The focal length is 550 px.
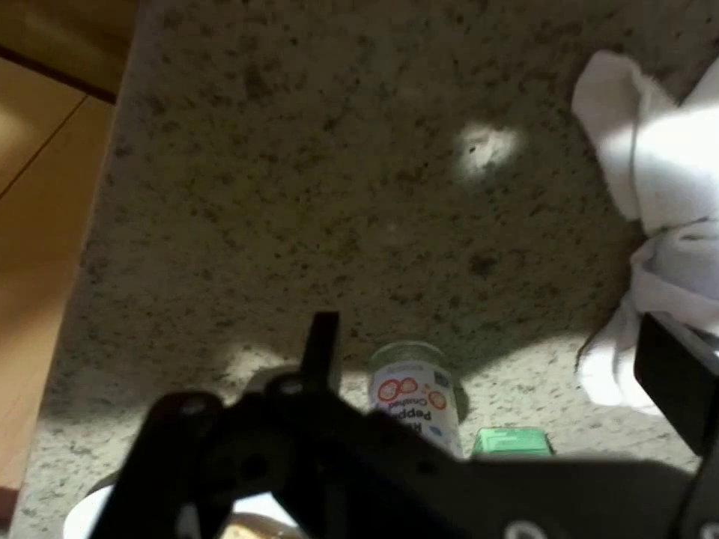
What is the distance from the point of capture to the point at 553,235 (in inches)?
9.99

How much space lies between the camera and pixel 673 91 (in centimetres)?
20.7

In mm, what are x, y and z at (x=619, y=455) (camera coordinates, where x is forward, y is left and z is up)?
(387, -187, -134)

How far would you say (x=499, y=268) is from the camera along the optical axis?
0.875ft

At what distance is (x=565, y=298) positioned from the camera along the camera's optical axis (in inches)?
11.10

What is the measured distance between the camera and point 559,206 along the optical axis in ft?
0.798

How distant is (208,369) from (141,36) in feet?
0.598

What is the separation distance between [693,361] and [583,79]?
0.117 meters

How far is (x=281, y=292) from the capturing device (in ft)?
0.897

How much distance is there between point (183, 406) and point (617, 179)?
0.189 metres

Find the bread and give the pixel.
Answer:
[248, 530]

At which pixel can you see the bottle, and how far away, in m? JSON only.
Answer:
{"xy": [417, 397], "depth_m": 0.266}

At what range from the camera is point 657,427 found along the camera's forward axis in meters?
0.366

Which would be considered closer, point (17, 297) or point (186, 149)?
point (186, 149)

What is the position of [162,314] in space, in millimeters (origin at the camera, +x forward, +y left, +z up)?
(282, 99, -23)

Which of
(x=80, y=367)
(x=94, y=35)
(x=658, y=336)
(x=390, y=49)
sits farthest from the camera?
(x=94, y=35)

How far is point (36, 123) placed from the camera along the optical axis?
864mm

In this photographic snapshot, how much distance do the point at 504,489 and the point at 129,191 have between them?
0.203 meters

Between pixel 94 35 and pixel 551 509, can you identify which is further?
pixel 94 35
